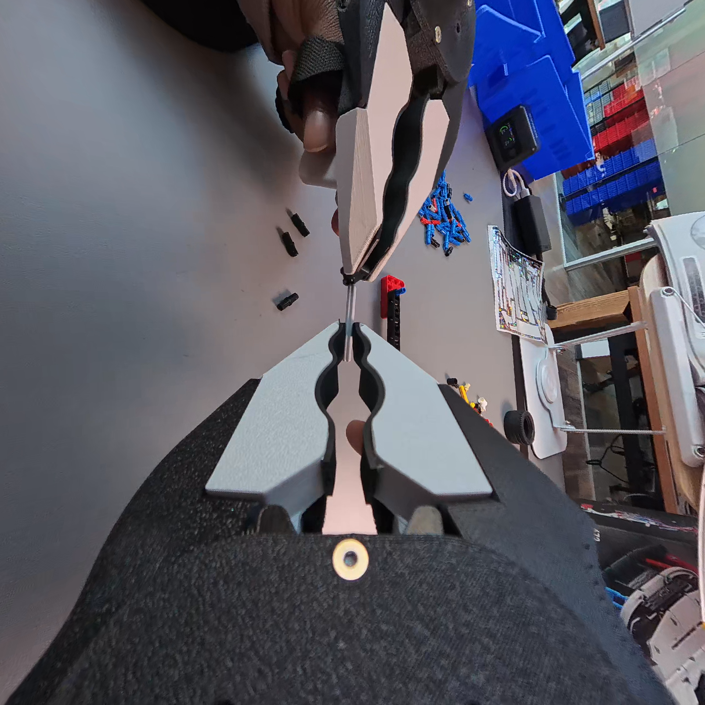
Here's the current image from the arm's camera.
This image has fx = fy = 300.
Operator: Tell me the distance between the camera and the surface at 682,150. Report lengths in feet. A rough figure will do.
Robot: About 10 ft
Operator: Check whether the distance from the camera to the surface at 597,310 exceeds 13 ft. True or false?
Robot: False
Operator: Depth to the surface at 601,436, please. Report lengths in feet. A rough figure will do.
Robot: About 11 ft
